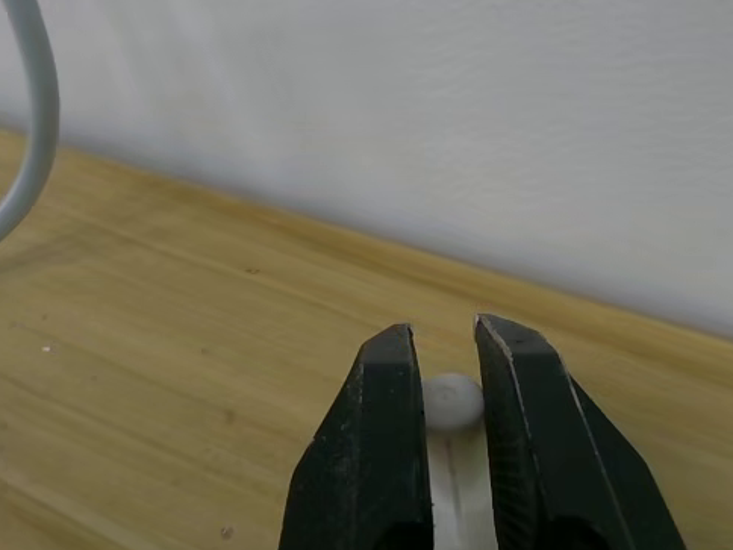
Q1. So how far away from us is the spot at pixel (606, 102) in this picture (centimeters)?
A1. It's roughly 20.8 cm from the lens.

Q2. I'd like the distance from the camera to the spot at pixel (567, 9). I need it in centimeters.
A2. Close to 19.3 cm.

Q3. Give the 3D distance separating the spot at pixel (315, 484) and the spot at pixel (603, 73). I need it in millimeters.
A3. It comes to 187 mm.

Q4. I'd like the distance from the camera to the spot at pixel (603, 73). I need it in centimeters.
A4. Close to 20.1 cm.

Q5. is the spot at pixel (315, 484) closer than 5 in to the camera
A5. Yes

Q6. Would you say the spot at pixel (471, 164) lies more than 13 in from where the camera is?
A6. No

